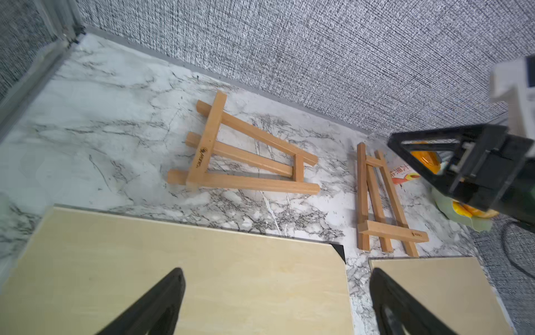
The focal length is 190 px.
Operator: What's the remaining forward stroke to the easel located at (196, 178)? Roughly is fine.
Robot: around 176 millimetres
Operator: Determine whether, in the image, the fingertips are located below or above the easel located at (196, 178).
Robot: below
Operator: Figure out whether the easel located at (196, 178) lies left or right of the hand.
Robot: left
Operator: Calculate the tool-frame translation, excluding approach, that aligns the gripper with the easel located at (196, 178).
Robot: 112 millimetres to the left, 44 millimetres down
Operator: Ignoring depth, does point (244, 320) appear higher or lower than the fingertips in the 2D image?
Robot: lower
